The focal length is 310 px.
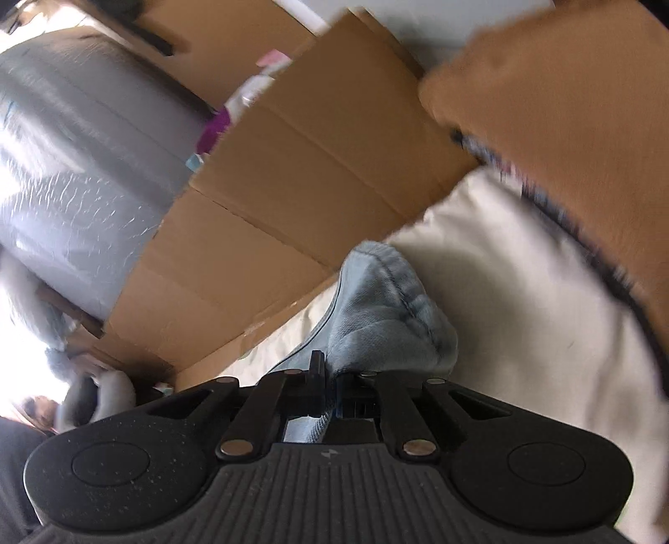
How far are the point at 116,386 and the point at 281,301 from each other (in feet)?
1.736

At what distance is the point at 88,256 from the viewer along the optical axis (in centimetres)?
46.1

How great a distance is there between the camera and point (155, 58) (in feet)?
1.321

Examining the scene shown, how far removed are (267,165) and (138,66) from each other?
0.505 metres

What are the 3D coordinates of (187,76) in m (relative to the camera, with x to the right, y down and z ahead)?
(-0.272, -0.391, 0.436)

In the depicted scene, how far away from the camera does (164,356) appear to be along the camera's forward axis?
0.601 metres

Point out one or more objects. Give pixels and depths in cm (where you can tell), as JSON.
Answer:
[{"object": "quilt", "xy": [522, 314], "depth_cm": 17.8}, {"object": "blurred tan cushion", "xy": [564, 104], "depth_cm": 8.9}, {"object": "jeans", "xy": [385, 309]}]

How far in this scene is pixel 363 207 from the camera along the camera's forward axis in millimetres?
323

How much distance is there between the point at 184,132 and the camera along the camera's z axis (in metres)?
0.476

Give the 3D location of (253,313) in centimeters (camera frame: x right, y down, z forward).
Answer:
(-12.4, 4.3, 47.2)

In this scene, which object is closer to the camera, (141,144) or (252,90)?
(252,90)

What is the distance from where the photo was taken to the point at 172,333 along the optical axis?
1.761ft

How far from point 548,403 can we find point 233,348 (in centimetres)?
48.5

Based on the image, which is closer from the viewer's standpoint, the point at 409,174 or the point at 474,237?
the point at 474,237

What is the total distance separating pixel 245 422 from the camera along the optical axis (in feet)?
0.212

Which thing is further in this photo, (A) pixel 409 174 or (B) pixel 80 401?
(B) pixel 80 401

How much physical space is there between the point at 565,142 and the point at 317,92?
0.207 meters

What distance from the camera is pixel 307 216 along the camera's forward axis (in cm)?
33.4
